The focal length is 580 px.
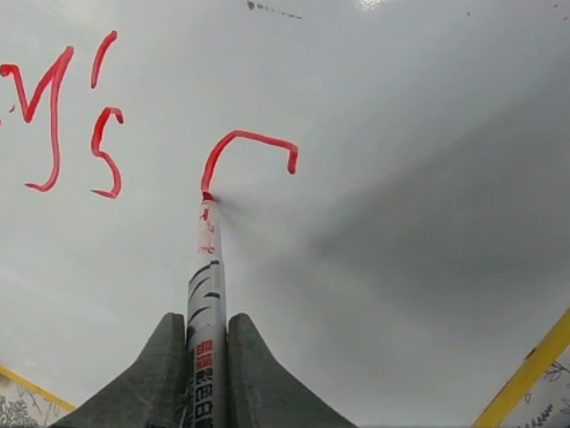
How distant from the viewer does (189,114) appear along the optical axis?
17.6 centimetres

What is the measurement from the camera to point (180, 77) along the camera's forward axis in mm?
171

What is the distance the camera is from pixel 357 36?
14.6 cm

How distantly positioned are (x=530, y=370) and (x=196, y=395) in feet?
0.38

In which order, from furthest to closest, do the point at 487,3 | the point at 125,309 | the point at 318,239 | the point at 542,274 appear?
the point at 125,309 > the point at 318,239 > the point at 542,274 > the point at 487,3

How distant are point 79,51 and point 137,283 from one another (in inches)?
3.66

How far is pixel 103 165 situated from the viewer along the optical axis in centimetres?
20.0

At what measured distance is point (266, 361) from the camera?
105 mm

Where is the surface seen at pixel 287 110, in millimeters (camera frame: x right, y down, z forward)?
(0, -28, 163)

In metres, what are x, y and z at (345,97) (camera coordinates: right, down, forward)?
(0.015, -0.030, 0.155)

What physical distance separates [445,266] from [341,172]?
4.0 centimetres

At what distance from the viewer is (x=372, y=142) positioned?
15.9cm

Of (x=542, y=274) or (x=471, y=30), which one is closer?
(x=471, y=30)

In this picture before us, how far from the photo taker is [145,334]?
9.69 inches

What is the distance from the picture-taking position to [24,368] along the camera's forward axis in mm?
316

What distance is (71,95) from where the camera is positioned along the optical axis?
0.19 meters

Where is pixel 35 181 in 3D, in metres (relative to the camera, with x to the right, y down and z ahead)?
(-0.098, -0.013, 0.219)

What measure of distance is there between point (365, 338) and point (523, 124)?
88 mm

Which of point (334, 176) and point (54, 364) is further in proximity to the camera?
point (54, 364)

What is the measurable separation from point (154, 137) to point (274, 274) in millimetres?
60

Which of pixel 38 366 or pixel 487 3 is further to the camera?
pixel 38 366

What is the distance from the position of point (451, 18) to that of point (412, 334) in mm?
98

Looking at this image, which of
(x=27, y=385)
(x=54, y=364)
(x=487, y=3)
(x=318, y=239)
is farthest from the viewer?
(x=27, y=385)
